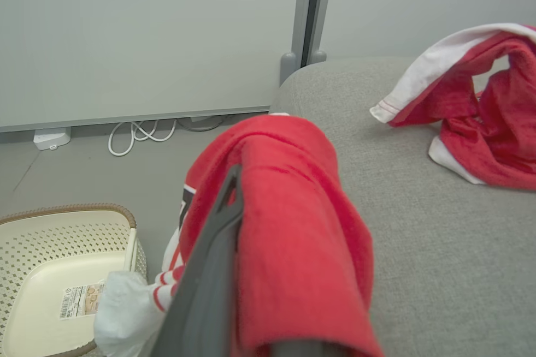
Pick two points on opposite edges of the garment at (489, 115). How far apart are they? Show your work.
Actual span: about 12.6 cm
Edge pixels: (482, 183), (500, 24)
Apparent span = sqrt((500 - 482)^2 + (183 - 24)^2) = 160 px
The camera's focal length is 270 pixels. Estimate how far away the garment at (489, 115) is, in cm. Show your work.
Depth = focal length * actual span / apparent span = 270 * 12.6 / 160 = 21.3 cm
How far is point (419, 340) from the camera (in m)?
0.163
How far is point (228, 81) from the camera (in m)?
0.708
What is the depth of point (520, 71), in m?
0.185
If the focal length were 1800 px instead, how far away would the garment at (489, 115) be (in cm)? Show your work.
Depth = focal length * actual span / apparent span = 1800 * 12.6 / 160 = 141.8 cm
